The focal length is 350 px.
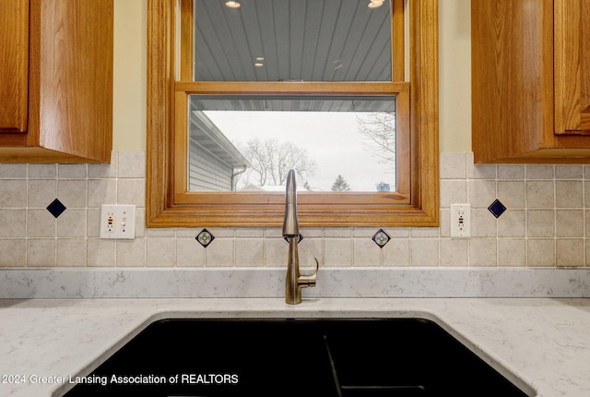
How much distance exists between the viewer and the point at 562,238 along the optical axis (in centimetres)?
123

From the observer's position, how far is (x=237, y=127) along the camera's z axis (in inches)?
55.9

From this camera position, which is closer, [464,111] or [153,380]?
[153,380]

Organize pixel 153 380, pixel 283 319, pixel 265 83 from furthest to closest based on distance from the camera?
1. pixel 265 83
2. pixel 283 319
3. pixel 153 380

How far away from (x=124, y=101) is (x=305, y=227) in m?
0.78

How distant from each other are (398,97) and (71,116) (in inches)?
43.0

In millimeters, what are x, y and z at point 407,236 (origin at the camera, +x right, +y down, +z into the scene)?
(395, 134, 1231)

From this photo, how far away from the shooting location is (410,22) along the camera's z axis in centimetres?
129

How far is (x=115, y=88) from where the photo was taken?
1.25 meters

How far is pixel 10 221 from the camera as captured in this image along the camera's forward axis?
48.1 inches

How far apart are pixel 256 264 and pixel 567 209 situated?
43.6 inches

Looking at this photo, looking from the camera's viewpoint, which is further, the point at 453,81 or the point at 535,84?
the point at 453,81

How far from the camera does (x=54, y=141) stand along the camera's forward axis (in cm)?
96

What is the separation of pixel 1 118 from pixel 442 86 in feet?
4.34

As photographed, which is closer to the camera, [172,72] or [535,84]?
[535,84]

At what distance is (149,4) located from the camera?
1235 millimetres

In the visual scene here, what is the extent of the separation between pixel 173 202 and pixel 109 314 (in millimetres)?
435

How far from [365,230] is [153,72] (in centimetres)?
93

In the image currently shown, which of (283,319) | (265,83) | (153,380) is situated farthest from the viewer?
(265,83)

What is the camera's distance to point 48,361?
0.71m

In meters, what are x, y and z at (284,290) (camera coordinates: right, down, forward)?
(-0.04, 0.31, 1.20)

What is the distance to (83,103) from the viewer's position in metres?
1.09

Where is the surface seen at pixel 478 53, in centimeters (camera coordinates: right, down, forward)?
(63, -50, 120)
